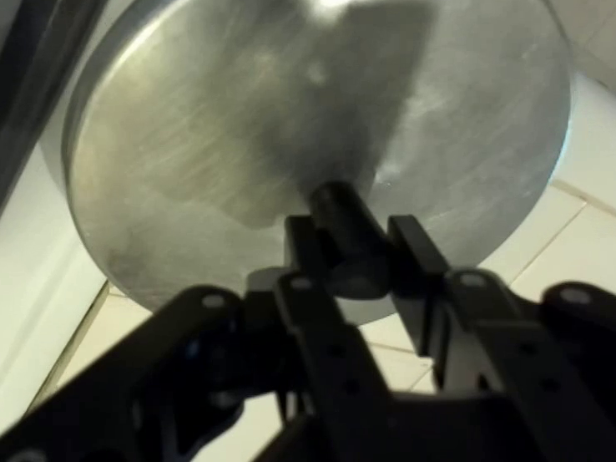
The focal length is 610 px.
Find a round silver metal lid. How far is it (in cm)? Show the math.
Location: (341, 51)
Endpoints: (66, 134), (571, 65)
Apparent span = √((571 − 66)² + (134 − 65)²) = 510 px
Real span ≈ 14.0 cm
Depth = focal length × real span / apparent span = 610 × 14.0 / 510 = 16.7 cm
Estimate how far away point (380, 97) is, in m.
0.17
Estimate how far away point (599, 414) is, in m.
0.08
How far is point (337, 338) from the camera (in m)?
0.10
